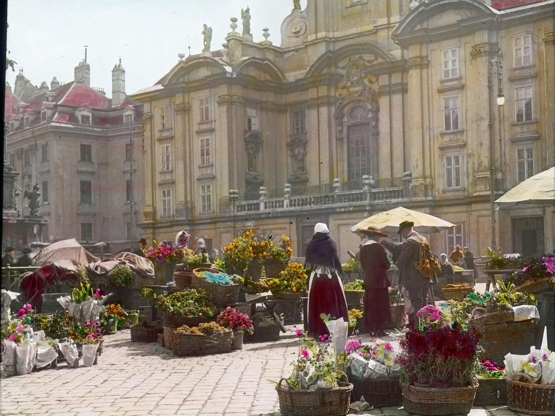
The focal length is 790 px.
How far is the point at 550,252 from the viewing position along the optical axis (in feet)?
29.3

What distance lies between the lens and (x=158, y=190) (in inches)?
461

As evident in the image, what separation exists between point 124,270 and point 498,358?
7.17 meters

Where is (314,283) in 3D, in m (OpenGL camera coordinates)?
(0.44, -0.91, -9.39)

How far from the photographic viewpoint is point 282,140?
11.1m

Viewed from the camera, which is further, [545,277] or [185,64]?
[185,64]

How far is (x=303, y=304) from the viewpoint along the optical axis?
11867 millimetres

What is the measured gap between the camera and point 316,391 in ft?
19.2

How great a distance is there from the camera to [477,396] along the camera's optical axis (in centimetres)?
628

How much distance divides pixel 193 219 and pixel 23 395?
15.7 feet

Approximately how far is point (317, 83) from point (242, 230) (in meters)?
2.36

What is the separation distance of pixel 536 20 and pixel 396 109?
225 cm

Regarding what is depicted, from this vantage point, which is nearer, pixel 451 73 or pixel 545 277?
pixel 545 277

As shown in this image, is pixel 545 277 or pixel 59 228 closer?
pixel 545 277

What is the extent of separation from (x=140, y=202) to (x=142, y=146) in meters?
0.84

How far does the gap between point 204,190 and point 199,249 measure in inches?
35.1

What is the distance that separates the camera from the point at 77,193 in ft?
38.1

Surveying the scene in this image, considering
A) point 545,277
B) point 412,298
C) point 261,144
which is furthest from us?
point 261,144

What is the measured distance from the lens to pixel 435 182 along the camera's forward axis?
34.1ft

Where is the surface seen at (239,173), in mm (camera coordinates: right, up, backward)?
(-555, 517, -11625)

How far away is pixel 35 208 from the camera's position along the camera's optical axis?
1129 cm

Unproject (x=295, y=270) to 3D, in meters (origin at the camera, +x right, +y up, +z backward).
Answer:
(0.25, -0.85, -10.73)

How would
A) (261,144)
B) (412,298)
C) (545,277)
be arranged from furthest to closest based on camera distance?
1. (261,144)
2. (412,298)
3. (545,277)
